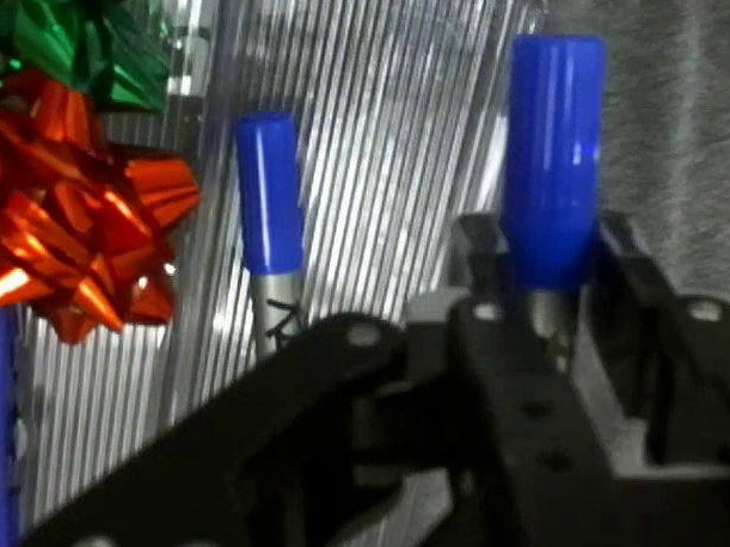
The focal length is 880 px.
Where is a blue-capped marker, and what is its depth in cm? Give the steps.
Position in the image: (554, 161)
Edges: (503, 195), (596, 201)
Size in pixels = √((596 − 503)² + (201 − 195)²) = 93 px
Actual size ≈ 1.7 cm
Distance = focal length × actual size / size in pixels = 880 × 1.7 / 93 = 16.1 cm
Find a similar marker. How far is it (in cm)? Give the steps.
Position in the image: (270, 192)
Edges: (241, 235), (304, 231)
Size in pixels = √((304 − 241)² + (235 − 231)²) = 63 px
Actual size ≈ 1.8 cm
Distance = focal length × actual size / size in pixels = 880 × 1.8 / 63 = 25.1 cm
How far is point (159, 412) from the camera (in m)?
0.267
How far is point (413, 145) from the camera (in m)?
0.252
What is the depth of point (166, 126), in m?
0.245
